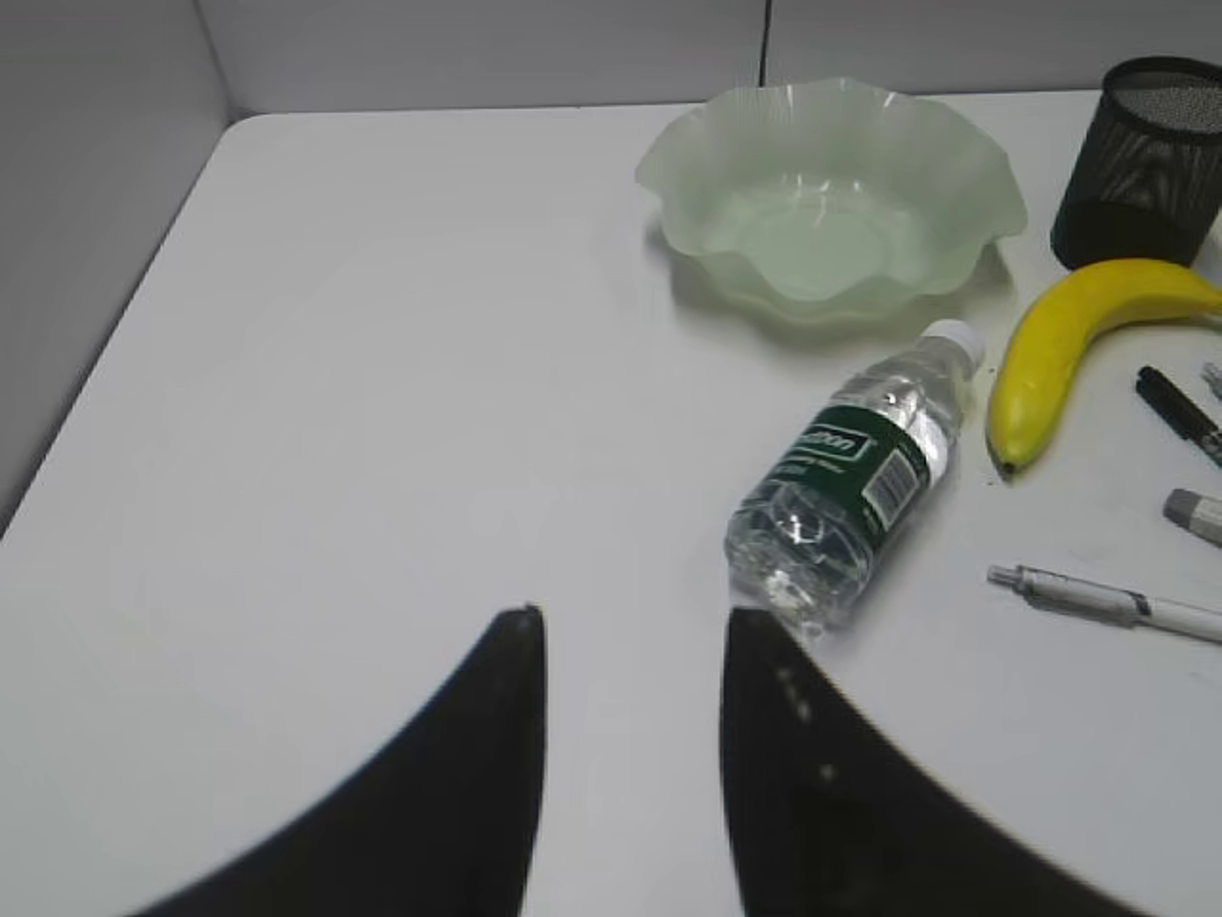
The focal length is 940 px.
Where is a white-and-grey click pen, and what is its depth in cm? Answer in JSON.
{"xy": [1045, 591], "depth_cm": 40.0}
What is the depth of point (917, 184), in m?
0.576
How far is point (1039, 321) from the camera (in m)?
0.484
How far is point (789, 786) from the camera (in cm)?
8.2
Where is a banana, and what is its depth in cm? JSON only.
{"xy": [1100, 297], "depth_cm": 49.6}
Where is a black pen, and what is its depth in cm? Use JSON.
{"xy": [1173, 405], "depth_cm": 46.5}
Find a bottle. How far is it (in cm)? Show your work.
Pixel: (808, 533)
Opposite edges: (809, 427), (919, 501)
Size in pixels = sqrt((919 - 809)**2 + (501 - 427)**2) = 133 px
Real size ~ 5.5 cm
Depth = focal length * real size / size in pixels = 940 * 5.5 / 133 = 38.9 cm
